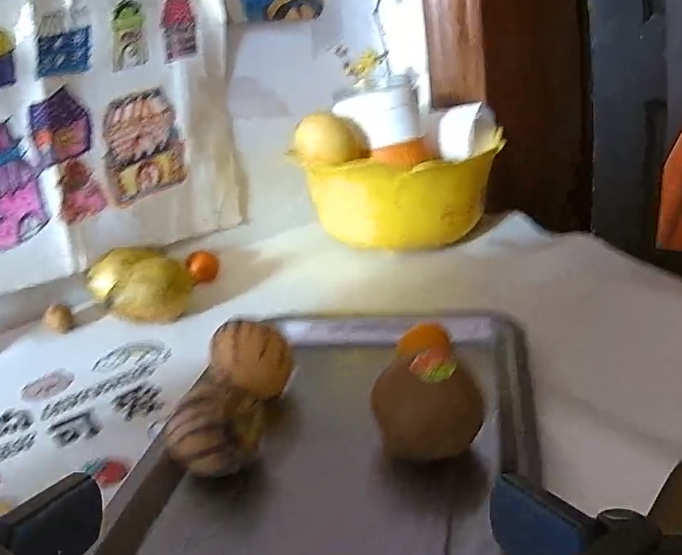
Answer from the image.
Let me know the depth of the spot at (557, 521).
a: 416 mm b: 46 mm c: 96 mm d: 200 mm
c: 96 mm
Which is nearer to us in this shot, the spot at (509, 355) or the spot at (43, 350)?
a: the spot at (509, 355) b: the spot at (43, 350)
a: the spot at (509, 355)
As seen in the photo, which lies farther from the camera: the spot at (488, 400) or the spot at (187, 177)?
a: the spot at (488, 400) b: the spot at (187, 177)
b: the spot at (187, 177)
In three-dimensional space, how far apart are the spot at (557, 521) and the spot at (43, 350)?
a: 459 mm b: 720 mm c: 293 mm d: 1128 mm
a: 459 mm
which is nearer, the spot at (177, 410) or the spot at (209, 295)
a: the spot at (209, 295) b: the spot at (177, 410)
b: the spot at (177, 410)
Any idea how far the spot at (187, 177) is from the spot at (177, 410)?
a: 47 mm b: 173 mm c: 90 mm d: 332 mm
d: 332 mm
